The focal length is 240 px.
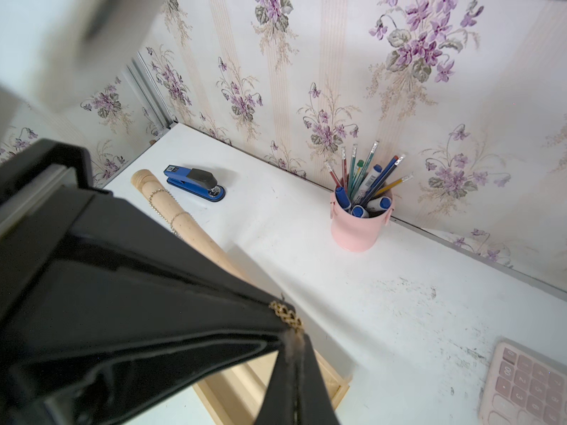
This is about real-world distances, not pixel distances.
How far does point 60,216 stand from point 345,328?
1.329 feet

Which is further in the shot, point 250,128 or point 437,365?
point 250,128

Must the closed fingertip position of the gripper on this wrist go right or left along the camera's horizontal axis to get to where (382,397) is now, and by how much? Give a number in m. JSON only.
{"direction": "right", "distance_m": 0.140}

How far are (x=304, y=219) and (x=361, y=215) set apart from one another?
15.9cm

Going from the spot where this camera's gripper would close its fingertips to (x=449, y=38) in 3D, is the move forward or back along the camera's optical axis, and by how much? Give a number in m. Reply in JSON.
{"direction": "forward", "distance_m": 0.174}

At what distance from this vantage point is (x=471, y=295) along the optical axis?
1.298 ft

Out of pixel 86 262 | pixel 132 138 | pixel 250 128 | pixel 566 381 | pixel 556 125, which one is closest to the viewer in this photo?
pixel 86 262

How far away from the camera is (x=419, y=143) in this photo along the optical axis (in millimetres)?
374

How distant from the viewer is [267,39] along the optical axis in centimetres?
39.7

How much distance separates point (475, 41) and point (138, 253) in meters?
0.37

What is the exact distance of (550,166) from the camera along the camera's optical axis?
0.30 m

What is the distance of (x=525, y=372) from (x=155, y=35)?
2.863 feet

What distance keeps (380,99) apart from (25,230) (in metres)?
0.41

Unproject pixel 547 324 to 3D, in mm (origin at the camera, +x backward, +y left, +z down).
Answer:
(-361, -418, 166)

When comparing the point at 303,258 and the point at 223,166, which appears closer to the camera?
the point at 303,258

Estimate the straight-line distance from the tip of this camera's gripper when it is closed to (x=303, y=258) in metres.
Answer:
0.37

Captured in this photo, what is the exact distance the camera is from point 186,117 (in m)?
0.69

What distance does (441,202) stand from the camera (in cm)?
42.6

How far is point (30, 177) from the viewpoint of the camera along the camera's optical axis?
0.08 metres

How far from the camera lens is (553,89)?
249 millimetres

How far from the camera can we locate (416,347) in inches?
14.43

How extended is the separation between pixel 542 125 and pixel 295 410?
0.40 metres

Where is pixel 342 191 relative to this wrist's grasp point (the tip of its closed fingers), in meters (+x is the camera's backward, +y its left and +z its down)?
(-0.288, -0.092, -0.082)

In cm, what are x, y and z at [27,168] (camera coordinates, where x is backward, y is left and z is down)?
(-7.7, 8.0, -1.3)

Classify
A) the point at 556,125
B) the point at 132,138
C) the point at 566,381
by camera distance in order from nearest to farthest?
the point at 556,125 → the point at 566,381 → the point at 132,138

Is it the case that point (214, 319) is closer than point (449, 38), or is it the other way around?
point (214, 319)

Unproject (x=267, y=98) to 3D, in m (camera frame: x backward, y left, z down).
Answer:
(-0.487, 0.032, -0.216)
